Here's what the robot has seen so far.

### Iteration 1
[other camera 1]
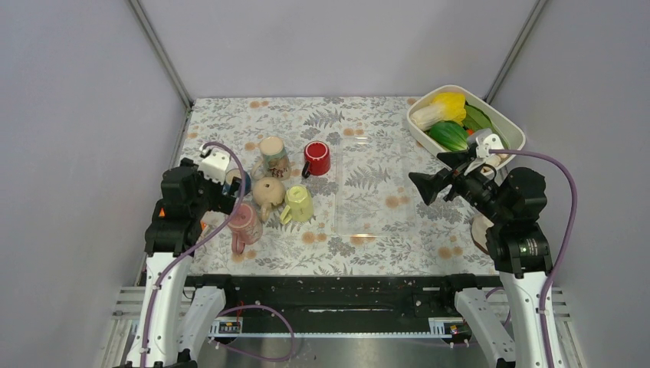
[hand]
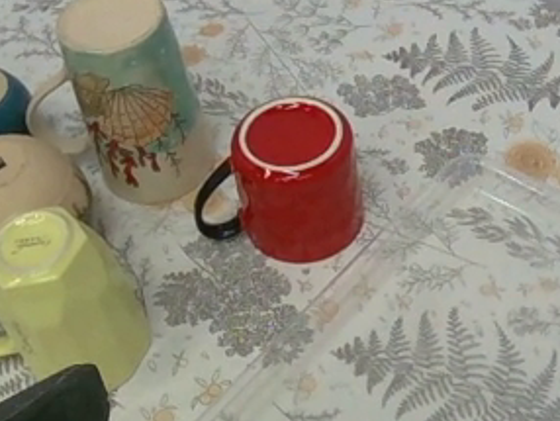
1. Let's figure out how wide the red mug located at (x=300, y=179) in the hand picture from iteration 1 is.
About 99 millimeters

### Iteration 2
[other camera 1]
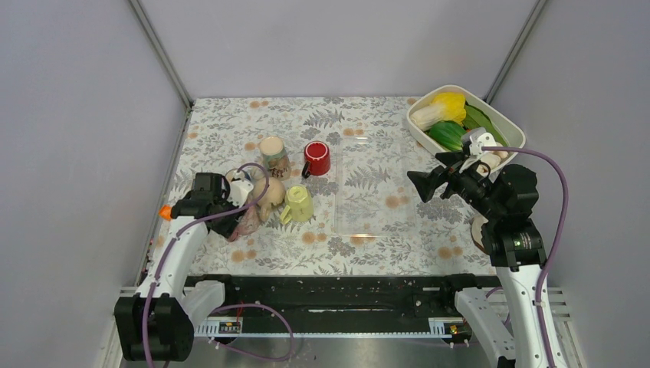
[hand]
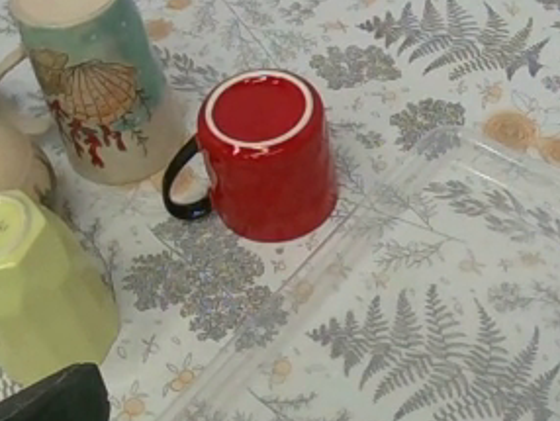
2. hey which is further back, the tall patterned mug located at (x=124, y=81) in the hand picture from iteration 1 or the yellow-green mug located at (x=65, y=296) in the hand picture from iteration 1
The tall patterned mug
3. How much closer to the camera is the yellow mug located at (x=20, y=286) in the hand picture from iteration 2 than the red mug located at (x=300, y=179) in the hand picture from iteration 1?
83 millimeters
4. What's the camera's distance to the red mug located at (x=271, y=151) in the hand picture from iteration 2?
About 522 millimeters
